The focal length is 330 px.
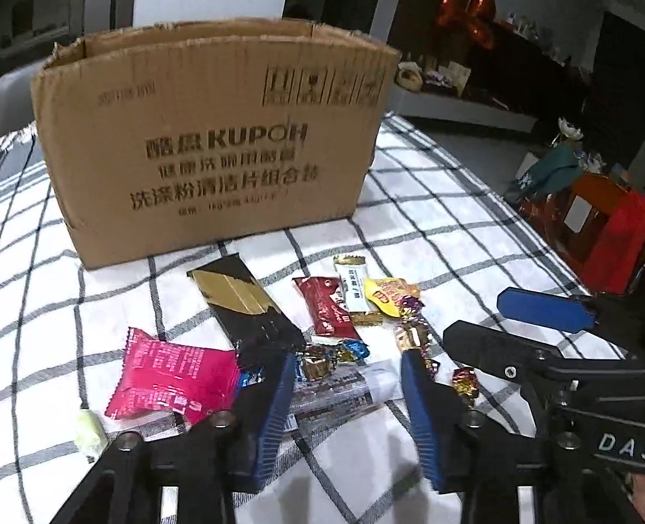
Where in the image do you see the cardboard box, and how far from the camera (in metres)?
(211, 139), 0.182 metres

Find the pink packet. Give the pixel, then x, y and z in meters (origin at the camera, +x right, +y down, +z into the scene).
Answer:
(171, 381), at (-0.075, 0.058, 0.143)

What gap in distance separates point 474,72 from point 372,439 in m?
3.039

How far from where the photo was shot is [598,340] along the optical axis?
0.240m

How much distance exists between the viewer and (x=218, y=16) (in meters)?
0.961

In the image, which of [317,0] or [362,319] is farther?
[317,0]

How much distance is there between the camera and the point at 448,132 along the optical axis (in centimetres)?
263.8

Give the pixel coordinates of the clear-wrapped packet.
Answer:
(346, 389)

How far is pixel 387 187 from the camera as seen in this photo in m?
0.347

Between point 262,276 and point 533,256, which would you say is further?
point 533,256

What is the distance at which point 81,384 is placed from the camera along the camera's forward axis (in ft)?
0.496

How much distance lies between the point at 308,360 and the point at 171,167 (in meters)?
0.141

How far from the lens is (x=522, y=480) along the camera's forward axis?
2.23 inches

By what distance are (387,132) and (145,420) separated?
466 mm

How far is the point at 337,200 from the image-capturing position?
10.66 inches

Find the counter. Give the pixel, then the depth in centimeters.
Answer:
(457, 210), 34.3 centimeters

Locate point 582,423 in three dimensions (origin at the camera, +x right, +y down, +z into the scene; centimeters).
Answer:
(7.7, 4.8, 6.7)

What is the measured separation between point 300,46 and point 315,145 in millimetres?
73

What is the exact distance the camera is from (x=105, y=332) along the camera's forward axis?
179 millimetres

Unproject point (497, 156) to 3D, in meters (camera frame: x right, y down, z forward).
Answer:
(1.537, -0.959, 2.522)

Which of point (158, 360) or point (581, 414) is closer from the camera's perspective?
point (581, 414)
